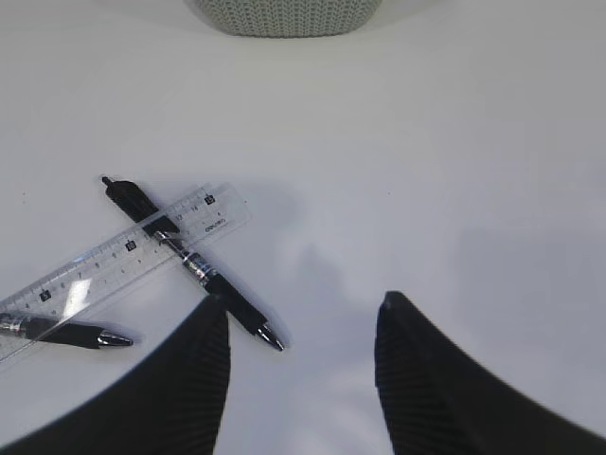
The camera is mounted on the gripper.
> Which side of the pen near (22, 326) is the midpoint between the pen near (22, 326) and the ruler near (209, 212), left or right?
right
> After rotating the frame by 180°, which direction from the pen near (22, 326), left or right, would you look to find the ruler near (209, 212)?
left
> Treating the picture as a map oriented with north at the top, which is further south: the ruler near (209, 212) or the pen near (22, 326)?
the pen
> If your eyes travel down the frame, which of the pen near (22, 326) or the ruler near (209, 212) is the final one they meet?
the pen
